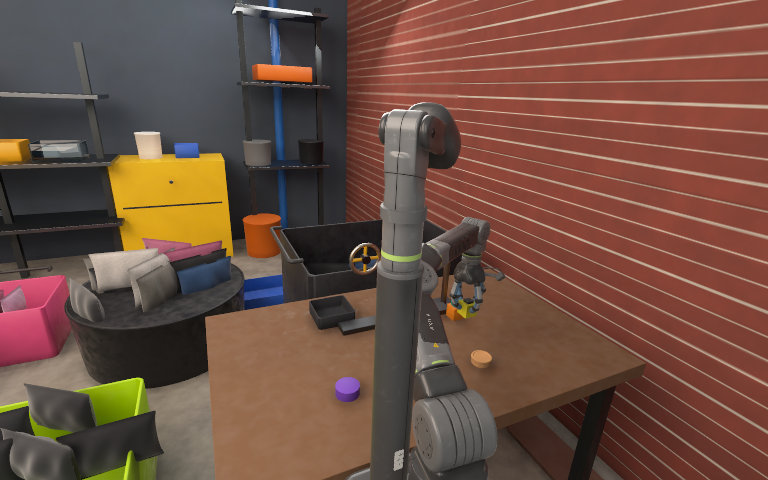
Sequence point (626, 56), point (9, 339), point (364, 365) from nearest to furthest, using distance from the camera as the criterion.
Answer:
1. point (364, 365)
2. point (626, 56)
3. point (9, 339)

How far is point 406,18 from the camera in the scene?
3043mm

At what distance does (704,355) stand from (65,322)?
3.412m

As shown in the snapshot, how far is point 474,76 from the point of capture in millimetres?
2391

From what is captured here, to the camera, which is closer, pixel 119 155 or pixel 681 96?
pixel 681 96

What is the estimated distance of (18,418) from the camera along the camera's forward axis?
1371 millimetres

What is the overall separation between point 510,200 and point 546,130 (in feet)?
1.411

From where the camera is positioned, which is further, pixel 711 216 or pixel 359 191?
pixel 359 191

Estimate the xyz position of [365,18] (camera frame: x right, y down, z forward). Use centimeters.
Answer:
(-17.3, -207.0, 372.5)

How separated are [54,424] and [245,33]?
353.5 centimetres

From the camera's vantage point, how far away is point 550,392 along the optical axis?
3.779ft

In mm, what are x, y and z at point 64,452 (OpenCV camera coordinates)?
(-994, 661, 1240)

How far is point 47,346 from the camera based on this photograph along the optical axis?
7.764 ft

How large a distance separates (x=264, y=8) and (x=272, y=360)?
3.218m

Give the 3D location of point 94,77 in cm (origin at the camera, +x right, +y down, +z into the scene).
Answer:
(-250.3, -140.5, 344.5)

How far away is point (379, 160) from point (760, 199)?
2895 mm

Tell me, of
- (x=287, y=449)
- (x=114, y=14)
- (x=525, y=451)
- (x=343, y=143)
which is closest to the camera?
(x=287, y=449)

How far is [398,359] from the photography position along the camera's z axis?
0.457 meters

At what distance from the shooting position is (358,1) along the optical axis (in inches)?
150.75

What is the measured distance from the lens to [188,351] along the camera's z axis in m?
2.207

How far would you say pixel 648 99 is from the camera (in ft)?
4.902

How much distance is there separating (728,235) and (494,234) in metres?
1.170

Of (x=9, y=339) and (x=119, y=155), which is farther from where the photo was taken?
(x=119, y=155)
